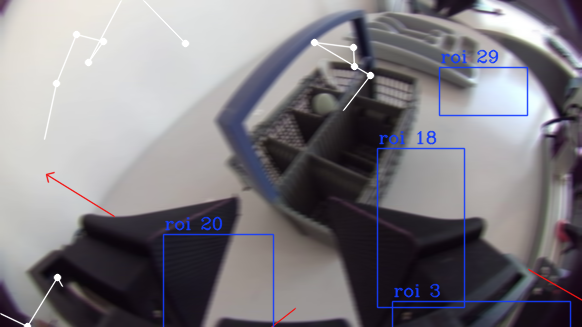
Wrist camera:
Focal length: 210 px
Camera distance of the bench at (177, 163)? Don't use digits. forty-six centimetres
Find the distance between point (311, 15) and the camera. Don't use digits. seventy-seven centimetres
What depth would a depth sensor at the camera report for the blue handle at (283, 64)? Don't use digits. thirteen centimetres
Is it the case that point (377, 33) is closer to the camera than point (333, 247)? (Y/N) N
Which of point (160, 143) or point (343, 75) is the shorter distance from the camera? point (343, 75)
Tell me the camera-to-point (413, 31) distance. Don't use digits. forty-seven centimetres
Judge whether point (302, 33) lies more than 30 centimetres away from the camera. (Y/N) N
